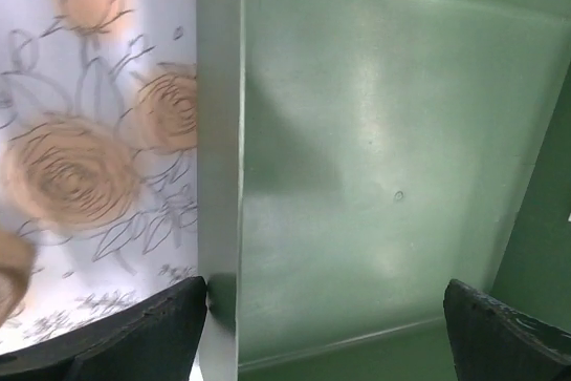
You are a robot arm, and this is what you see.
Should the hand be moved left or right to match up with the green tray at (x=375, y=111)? right
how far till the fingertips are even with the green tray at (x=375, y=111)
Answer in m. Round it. 0.07
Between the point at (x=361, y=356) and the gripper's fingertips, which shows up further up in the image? the gripper's fingertips
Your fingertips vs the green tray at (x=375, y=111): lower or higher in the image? lower
